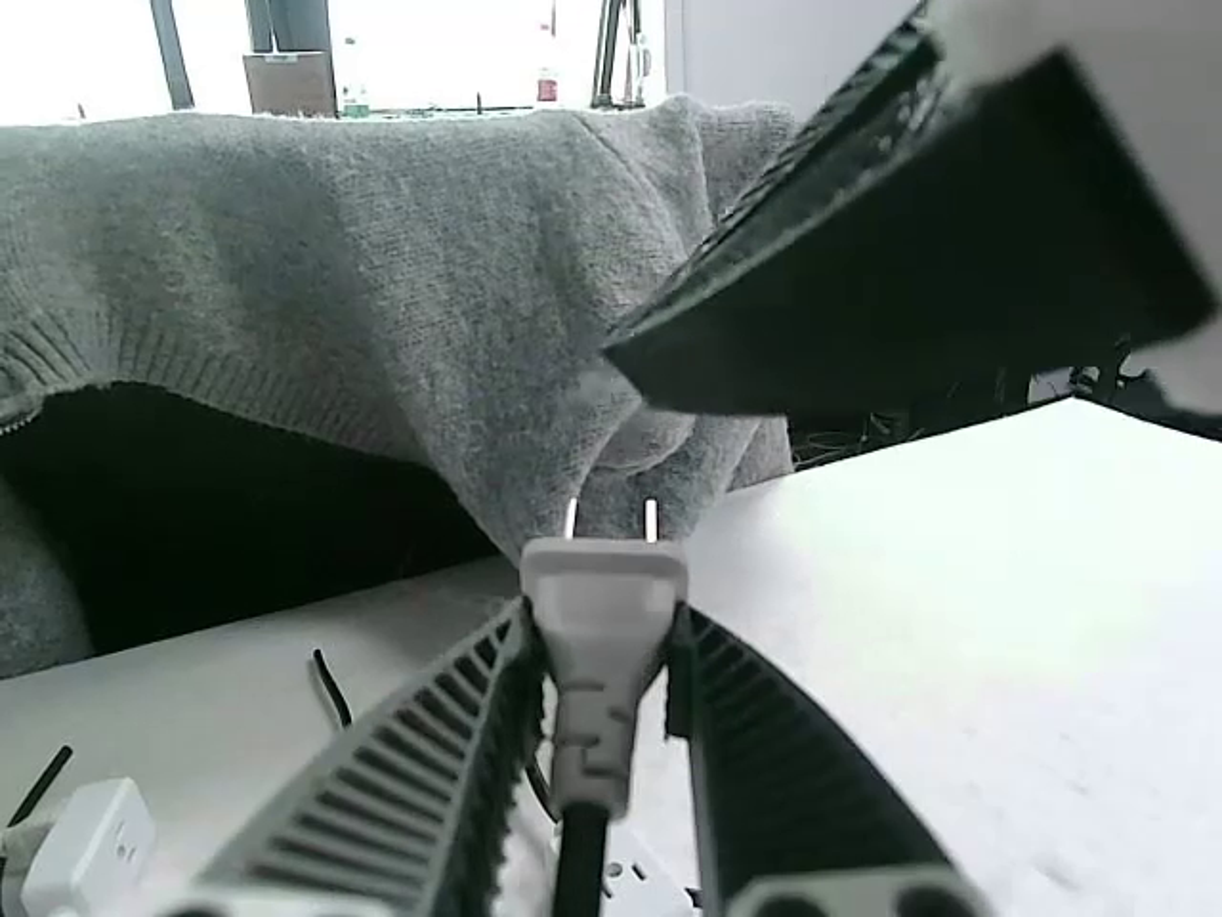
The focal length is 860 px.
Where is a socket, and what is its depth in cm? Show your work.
Location: (86, 853)
Endpoints: (50, 829), (136, 883)
Size in pixels = √((136 - 50)² + (883 - 829)²) = 102 px
True size ≈ 3.0 cm
Depth = focal length · true size / size in pixels = 860 · 3.0 / 102 = 25.3 cm
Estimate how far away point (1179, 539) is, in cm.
43.1
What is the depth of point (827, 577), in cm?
40.6
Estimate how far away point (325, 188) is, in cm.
36.6
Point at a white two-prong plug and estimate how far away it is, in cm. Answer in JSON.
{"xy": [602, 595], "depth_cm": 12.4}
